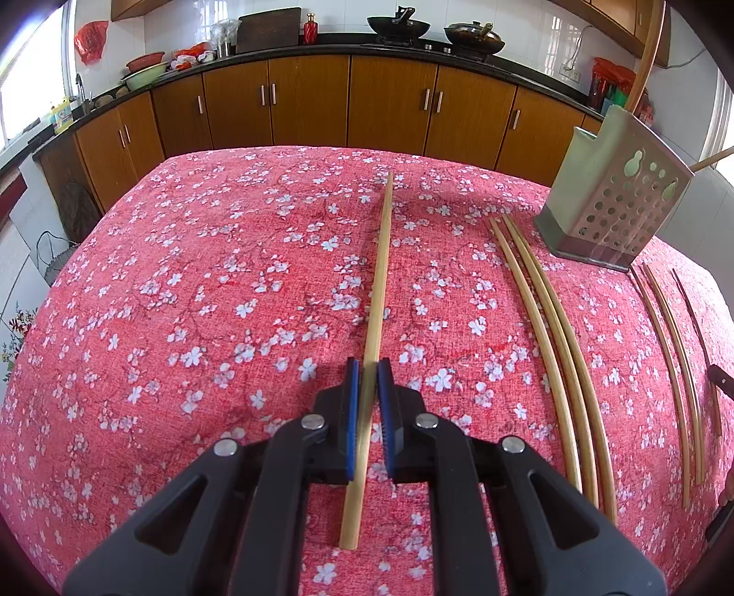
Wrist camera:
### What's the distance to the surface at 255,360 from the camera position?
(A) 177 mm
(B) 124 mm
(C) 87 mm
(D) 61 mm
(B)

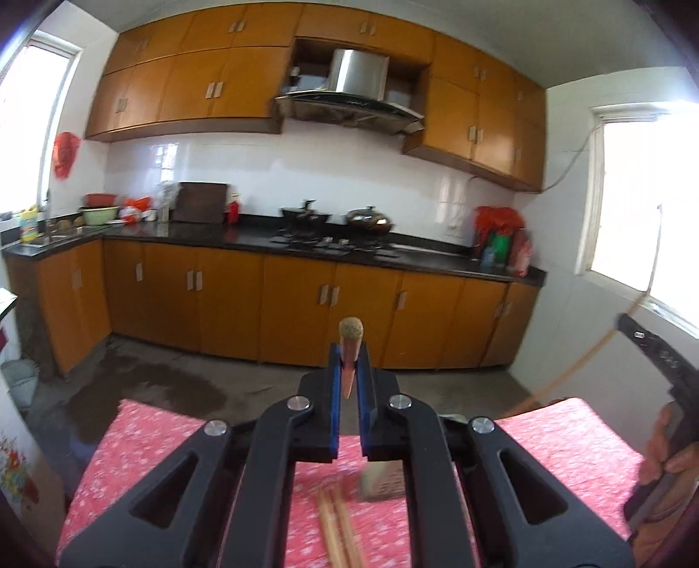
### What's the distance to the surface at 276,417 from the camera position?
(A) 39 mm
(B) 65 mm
(B)

